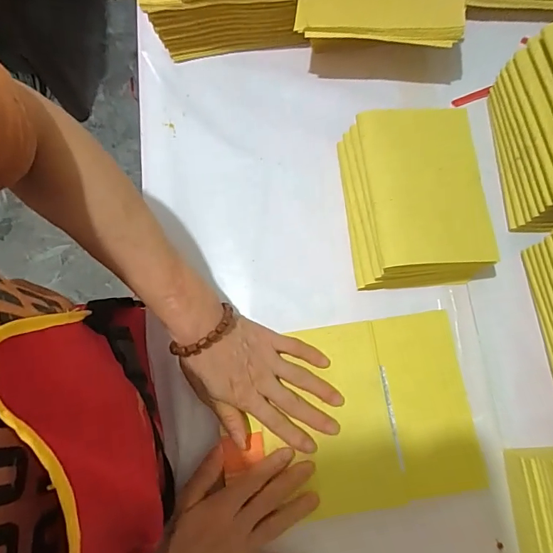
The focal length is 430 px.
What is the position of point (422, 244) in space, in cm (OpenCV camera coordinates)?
(13.2, -2.9, 38.8)

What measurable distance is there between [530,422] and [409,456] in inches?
4.80

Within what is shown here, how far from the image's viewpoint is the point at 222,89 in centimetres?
49.8

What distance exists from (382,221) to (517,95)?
18.8 centimetres

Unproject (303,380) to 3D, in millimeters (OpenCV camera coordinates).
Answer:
(25, 94, 390)

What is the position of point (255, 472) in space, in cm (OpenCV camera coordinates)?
(-1.8, 16.8, 37.1)

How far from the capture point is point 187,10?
17.96 inches

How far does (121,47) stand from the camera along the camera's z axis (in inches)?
65.43

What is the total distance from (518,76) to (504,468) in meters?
0.373

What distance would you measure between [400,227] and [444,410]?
0.173 metres

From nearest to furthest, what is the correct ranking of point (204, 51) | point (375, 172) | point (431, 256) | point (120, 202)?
point (120, 202) → point (431, 256) → point (375, 172) → point (204, 51)

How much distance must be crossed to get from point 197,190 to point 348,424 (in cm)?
28.9

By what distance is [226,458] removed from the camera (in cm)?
38.3

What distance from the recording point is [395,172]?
0.416 m

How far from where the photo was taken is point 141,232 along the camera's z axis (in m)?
0.340

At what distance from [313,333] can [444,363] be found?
0.420 ft

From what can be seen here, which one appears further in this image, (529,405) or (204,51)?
(204,51)

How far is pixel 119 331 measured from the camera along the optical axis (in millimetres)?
383

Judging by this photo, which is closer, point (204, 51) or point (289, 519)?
point (289, 519)

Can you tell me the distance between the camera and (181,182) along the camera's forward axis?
479 mm

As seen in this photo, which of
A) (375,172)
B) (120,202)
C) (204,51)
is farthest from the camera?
(204,51)

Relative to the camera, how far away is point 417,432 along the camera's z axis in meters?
0.390

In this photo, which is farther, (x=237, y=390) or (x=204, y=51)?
(x=204, y=51)
